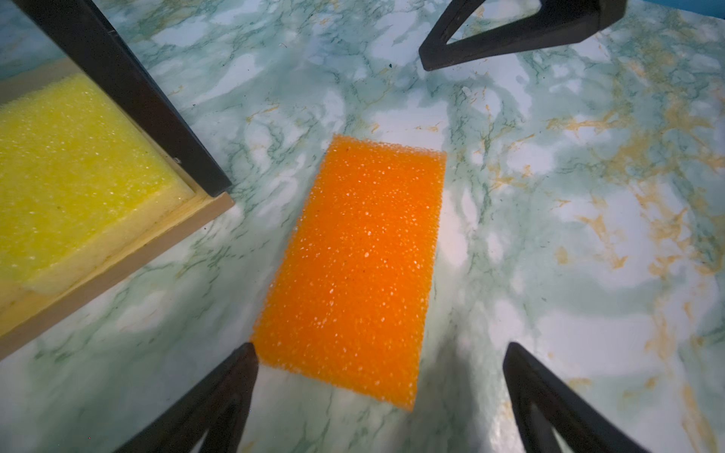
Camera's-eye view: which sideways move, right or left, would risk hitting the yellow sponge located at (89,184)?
left
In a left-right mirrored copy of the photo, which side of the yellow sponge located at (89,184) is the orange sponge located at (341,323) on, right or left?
left
